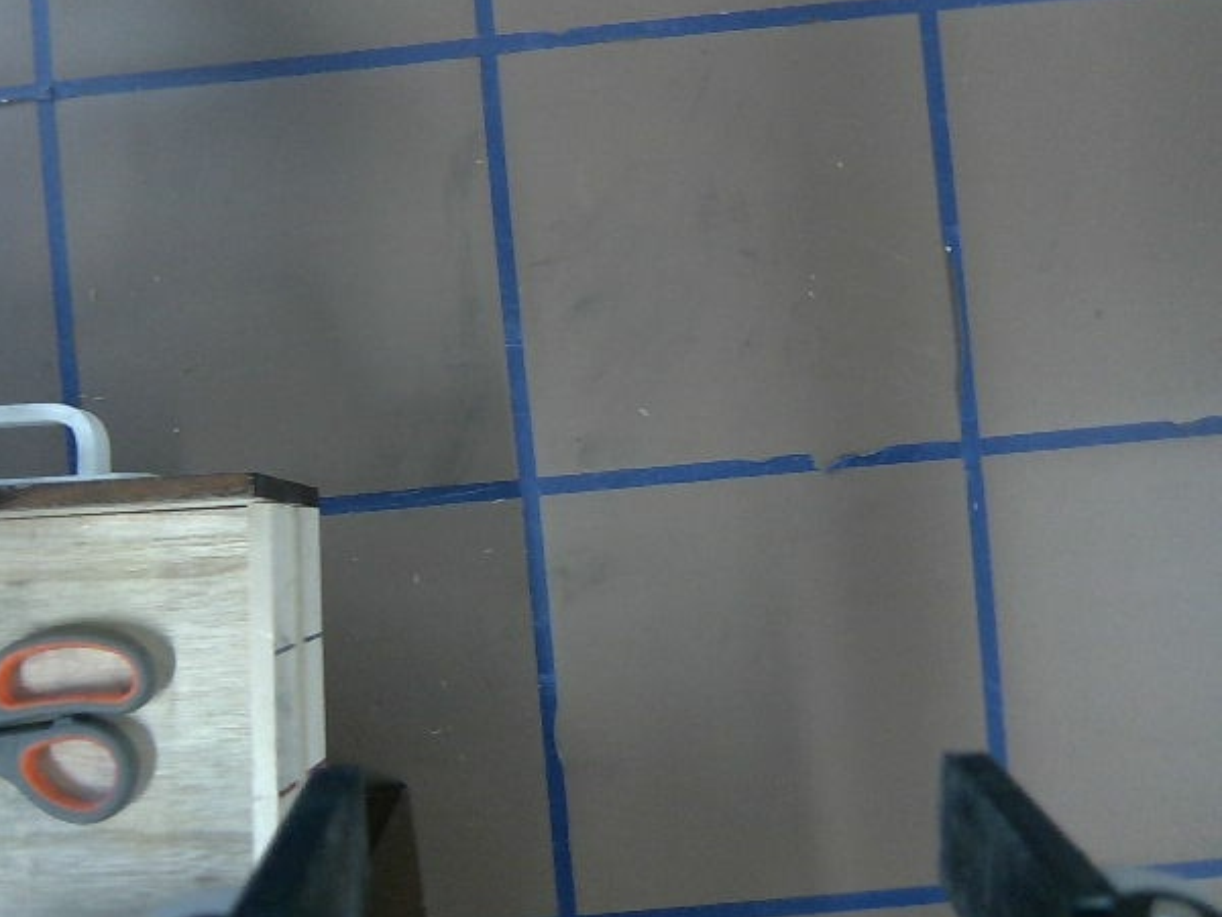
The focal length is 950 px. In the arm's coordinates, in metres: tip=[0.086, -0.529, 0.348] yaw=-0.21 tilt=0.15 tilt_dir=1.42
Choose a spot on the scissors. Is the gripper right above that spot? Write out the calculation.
Scissors: pixel (29, 726)
Where the gripper would land: (610, 573)
Error right in the image ~ -0.247 m
Error up in the image ~ -0.046 m
Image right, in the arm's axes = (cos(yaw), sin(yaw)) = (cos(-0.21), sin(-0.21)) = (0.978, -0.208)
Image up, in the arm's axes = (-sin(yaw), cos(yaw)) = (0.208, 0.978)
Move = error right * image right + error up * image up = -0.247 * (0.978, -0.208) + (-0.046) * (0.208, 0.978) = (-0.251, 0.006) m
Goal = tip + move = (0.086, -0.529) + (-0.251, 0.006) = (-0.165, -0.523) m
Distance to move = sqrt((-0.251)**2 + 0.006**2) = 0.251 m
Lined up (within 0.02 m)? 0.251 >= 0.02, so no
